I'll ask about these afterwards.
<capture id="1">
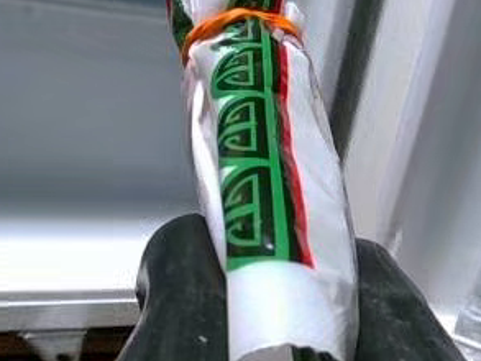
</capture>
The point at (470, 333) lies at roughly 39.5 cm from the camera.
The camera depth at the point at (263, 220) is 7.0 cm.
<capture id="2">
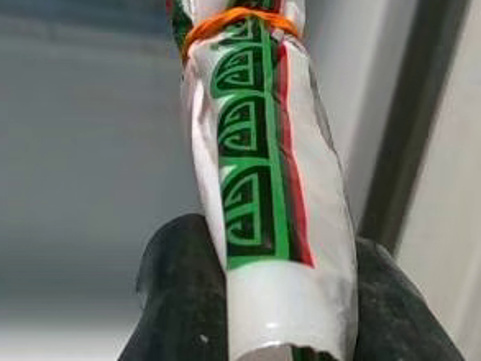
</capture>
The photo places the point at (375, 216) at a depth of 28.7 cm.
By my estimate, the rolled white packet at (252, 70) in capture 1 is 8.7 cm from the camera.
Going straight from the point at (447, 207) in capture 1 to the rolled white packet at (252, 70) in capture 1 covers 35.9 cm.
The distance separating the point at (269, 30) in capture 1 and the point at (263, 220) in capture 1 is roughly 3.6 cm.
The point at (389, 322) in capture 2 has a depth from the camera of 6.6 cm.
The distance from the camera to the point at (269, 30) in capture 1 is 9.5 cm.
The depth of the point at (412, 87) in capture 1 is 40.0 cm.
